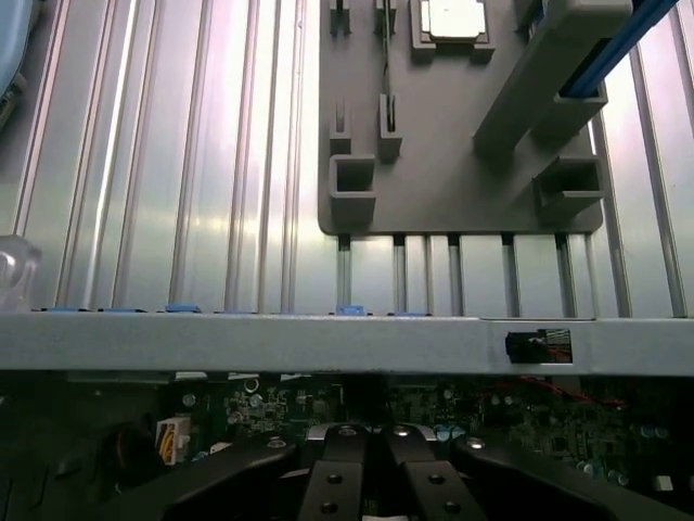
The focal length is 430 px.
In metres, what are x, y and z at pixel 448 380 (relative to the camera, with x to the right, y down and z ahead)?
(0.064, 0.071, 0.265)

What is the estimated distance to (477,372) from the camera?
0.124m

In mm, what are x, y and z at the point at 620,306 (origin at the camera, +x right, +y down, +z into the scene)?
(196, 29, 302)

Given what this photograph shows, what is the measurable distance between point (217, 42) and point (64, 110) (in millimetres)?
130

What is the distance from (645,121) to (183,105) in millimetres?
366

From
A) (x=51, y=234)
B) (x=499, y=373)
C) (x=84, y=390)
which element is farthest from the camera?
(x=51, y=234)

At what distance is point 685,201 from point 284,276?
307 millimetres

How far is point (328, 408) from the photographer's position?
0.263m

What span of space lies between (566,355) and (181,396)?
8.83 inches

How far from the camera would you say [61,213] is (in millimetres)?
304

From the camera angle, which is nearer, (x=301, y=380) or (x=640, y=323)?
(x=640, y=323)

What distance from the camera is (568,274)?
0.307 meters

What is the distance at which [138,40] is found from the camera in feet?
1.127

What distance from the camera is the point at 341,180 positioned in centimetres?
29.1

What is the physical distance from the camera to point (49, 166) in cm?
31.3

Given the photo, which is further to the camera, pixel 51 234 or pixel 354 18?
pixel 354 18

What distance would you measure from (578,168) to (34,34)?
429 millimetres

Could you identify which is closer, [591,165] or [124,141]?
[591,165]

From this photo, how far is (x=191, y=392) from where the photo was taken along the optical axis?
0.265m

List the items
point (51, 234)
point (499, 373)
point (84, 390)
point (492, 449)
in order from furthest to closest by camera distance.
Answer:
point (51, 234) > point (84, 390) > point (499, 373) > point (492, 449)

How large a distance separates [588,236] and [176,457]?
0.314 m

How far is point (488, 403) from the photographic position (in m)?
0.262

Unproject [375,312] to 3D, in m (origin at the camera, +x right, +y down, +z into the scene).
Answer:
(0.020, 0.032, 0.295)
